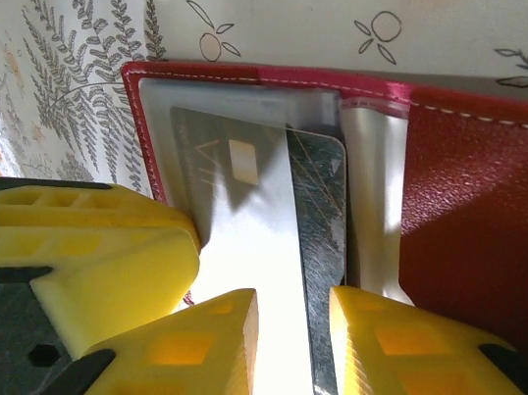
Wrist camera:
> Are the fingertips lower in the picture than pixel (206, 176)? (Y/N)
Y.
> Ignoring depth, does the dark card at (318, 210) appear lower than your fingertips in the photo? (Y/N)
N.
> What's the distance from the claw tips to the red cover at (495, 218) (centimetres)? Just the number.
5.2
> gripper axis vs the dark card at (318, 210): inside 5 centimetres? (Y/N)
Y.
